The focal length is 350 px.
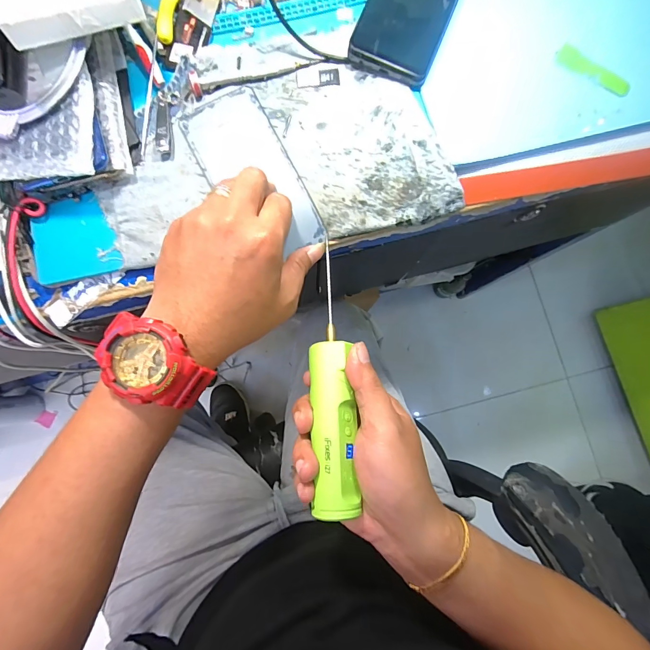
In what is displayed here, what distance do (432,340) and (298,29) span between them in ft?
2.991

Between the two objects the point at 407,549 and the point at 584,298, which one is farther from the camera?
the point at 584,298

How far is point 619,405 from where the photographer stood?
1.070 m

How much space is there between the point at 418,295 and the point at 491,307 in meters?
0.230

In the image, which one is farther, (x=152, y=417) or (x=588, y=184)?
(x=588, y=184)

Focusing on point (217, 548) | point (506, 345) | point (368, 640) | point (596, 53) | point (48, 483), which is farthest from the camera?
point (506, 345)

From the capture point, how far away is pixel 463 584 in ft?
0.776

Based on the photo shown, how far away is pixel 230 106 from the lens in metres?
0.306

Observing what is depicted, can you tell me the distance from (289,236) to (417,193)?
114 mm

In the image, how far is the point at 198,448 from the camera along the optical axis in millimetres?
523

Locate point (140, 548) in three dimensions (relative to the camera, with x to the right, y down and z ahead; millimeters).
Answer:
(-234, 282, 441)

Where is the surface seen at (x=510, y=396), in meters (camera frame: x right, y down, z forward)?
(0.563, 0.216, 1.059)

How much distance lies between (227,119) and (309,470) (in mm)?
295

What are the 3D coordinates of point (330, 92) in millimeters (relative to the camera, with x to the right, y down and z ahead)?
(5, -208, 312)

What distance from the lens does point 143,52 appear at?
0.304 metres

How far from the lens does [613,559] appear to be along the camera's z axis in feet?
1.171

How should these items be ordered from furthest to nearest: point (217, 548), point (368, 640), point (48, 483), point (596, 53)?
1. point (217, 548)
2. point (596, 53)
3. point (368, 640)
4. point (48, 483)

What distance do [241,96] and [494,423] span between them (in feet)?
3.482

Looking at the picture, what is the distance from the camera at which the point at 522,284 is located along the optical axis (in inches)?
43.36

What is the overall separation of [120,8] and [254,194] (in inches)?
6.83

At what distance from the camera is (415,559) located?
229 mm

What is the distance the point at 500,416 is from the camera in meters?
1.050

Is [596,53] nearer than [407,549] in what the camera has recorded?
No
